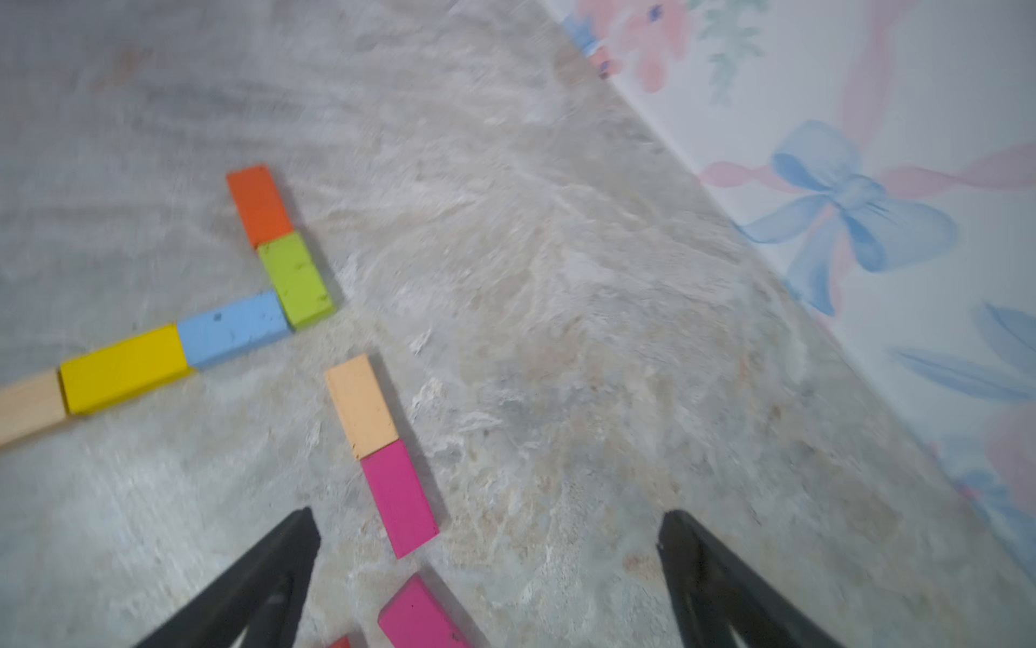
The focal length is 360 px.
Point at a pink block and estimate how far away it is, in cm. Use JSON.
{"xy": [401, 500], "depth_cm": 23.0}
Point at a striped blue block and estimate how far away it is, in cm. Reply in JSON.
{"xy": [246, 325], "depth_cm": 24.0}
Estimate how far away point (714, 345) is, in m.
0.34
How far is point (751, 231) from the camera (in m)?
0.39
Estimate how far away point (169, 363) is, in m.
0.22
